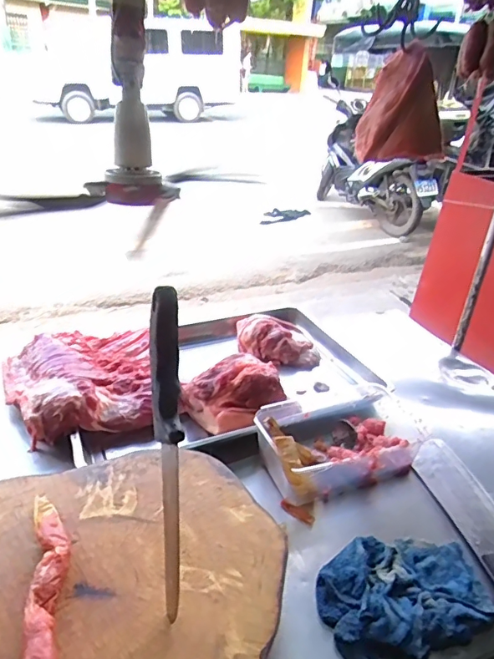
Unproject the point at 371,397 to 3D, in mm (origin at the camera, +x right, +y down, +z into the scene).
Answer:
(221, 121, 850)

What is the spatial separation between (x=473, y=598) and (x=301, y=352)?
1.816 feet

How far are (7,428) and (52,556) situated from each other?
1.378 ft

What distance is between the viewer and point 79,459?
27.87 inches

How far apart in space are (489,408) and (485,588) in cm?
45.2

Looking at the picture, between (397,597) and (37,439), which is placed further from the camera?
(37,439)

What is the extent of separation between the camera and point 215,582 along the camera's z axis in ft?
1.642

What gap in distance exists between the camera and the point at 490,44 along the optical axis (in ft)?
2.517

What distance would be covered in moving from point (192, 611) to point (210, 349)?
0.701 meters

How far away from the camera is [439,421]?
923mm

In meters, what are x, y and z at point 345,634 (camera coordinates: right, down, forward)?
(0.110, 0.341, 0.539)

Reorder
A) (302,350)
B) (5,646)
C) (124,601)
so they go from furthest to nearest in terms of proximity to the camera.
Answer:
(302,350) > (124,601) > (5,646)

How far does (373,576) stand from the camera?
59.5cm

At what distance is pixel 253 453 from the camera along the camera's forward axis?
79.7 centimetres

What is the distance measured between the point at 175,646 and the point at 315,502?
1.090 feet

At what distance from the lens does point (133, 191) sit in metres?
0.644

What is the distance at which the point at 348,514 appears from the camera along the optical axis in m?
0.725

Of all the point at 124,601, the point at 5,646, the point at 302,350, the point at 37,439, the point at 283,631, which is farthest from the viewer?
the point at 302,350

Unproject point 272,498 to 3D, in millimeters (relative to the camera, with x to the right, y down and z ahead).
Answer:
(38, 258, 734)

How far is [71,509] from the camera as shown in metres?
0.566

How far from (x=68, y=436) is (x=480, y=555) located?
2.035ft

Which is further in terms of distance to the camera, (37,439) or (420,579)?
(37,439)

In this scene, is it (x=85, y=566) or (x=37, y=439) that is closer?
(x=85, y=566)
